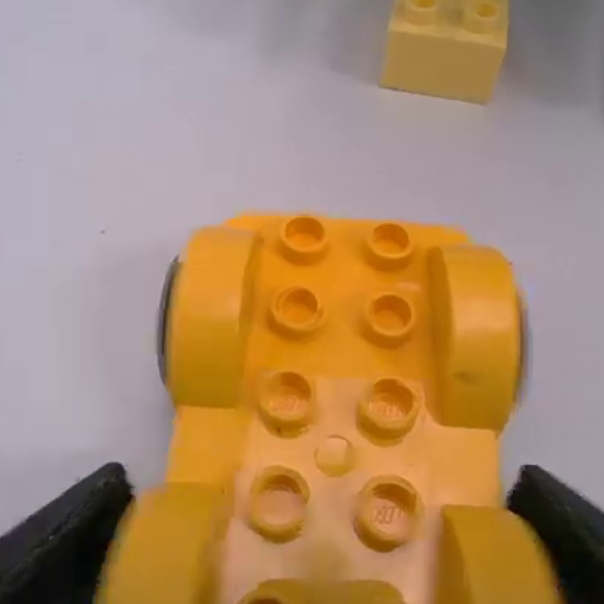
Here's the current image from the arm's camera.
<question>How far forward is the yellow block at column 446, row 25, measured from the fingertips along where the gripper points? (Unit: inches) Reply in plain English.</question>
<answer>Still 3.9 in.</answer>
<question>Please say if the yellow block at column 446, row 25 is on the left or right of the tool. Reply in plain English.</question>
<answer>From what I can see, right.</answer>
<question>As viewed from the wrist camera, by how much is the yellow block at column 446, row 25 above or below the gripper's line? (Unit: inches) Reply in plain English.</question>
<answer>Just 2.8 in up.</answer>
